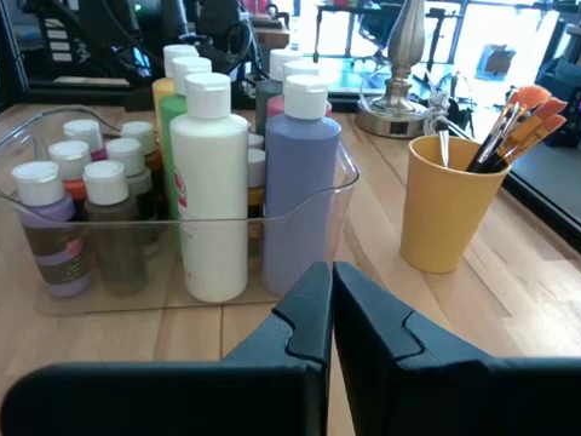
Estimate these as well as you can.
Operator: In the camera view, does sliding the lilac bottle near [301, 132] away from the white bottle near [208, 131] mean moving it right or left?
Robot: right
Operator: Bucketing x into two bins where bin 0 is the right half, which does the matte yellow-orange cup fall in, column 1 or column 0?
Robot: column 0
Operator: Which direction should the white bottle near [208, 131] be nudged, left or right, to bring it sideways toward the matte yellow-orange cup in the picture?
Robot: right
